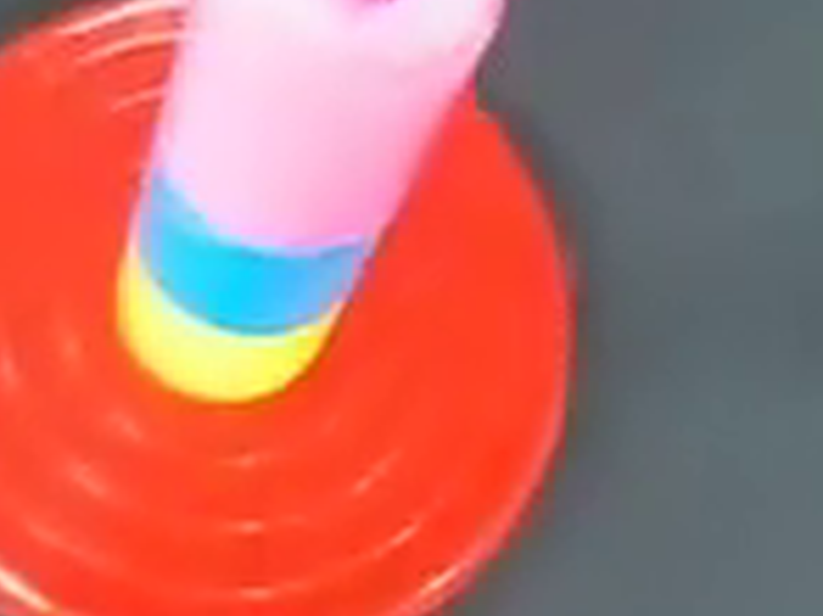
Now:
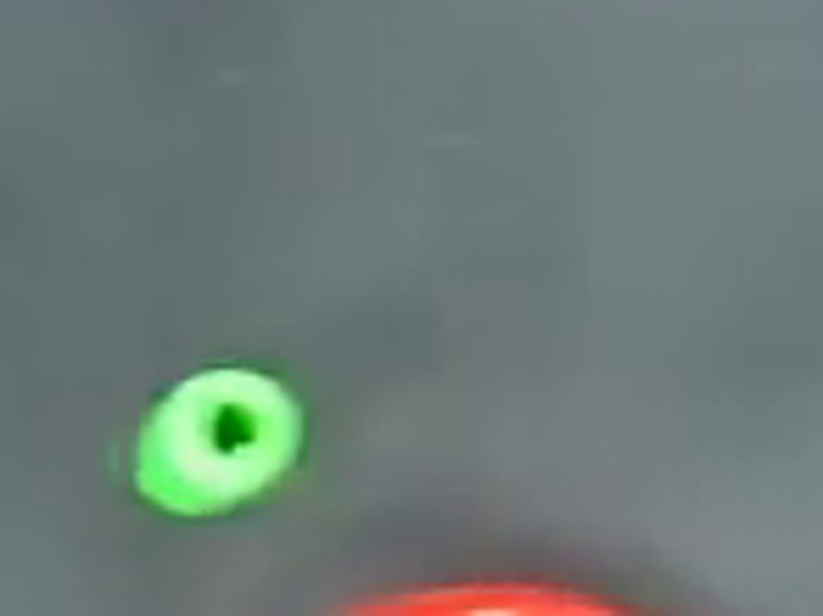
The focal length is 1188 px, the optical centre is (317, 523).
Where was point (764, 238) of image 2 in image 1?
out of view
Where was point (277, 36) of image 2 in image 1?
out of view
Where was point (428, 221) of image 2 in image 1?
out of view
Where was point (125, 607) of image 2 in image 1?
out of view
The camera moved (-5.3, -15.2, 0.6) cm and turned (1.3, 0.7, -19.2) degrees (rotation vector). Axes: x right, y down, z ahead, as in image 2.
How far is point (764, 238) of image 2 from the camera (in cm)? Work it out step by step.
In image 1: out of view, so can't triangulate
Depth: about 31.3 cm
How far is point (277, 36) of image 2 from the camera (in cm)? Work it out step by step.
In image 1: out of view, so can't triangulate
Depth: about 28.5 cm
